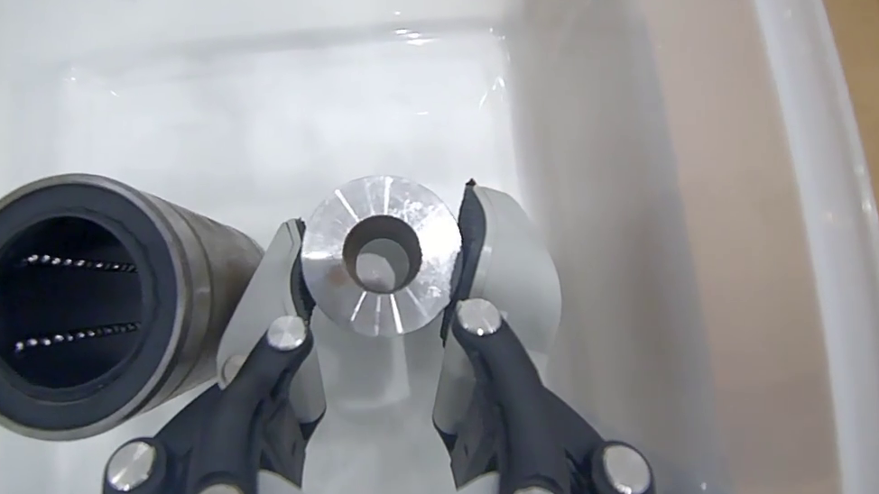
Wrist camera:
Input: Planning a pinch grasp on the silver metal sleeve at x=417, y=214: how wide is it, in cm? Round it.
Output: Roughly 4 cm.
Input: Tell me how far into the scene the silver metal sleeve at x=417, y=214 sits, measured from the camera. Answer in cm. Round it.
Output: Depth: 10 cm.
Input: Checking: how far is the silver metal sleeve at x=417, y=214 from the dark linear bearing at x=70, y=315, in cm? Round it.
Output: Best guess: 9 cm.
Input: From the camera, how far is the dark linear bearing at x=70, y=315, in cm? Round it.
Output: 10 cm or so.
